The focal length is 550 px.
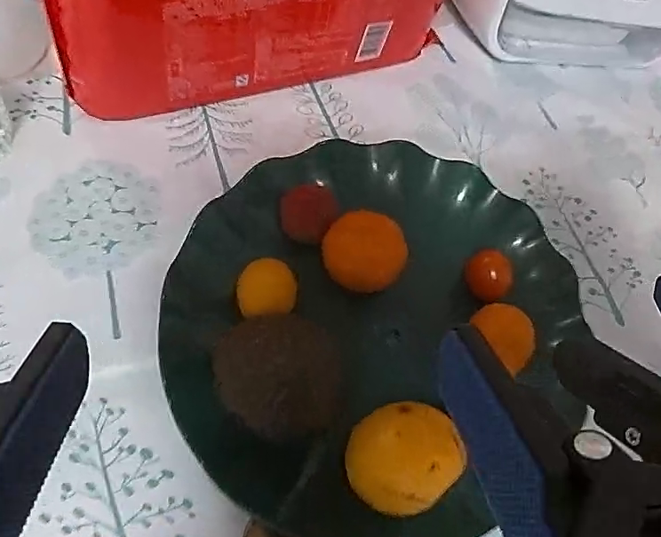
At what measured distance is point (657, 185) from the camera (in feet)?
1.315

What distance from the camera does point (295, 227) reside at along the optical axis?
307 mm

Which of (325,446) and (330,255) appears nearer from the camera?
(325,446)

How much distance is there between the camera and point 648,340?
1.089ft

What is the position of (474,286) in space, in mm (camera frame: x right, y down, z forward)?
(84, 12, 312)

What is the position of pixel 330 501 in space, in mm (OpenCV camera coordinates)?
(3, 113, 248)

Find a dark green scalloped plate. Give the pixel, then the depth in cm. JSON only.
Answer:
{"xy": [447, 179], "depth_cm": 34.2}

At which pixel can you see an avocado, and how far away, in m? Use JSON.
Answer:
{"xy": [278, 375], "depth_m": 0.229}

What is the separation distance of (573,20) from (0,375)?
1.649 feet

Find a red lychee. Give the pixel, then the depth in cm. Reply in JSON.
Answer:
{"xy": [306, 210], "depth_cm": 30.5}

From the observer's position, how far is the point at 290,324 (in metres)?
0.243

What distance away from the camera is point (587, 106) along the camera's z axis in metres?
0.433

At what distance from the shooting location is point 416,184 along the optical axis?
1.119 ft

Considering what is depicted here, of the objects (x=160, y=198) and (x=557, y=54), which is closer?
(x=160, y=198)

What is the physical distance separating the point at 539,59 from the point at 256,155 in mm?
282

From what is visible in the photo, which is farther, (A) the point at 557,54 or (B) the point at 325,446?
(A) the point at 557,54

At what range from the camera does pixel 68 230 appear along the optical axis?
0.306 metres

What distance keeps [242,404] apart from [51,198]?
7.60 inches

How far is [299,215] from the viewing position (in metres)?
0.306

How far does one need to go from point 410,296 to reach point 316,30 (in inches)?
7.19
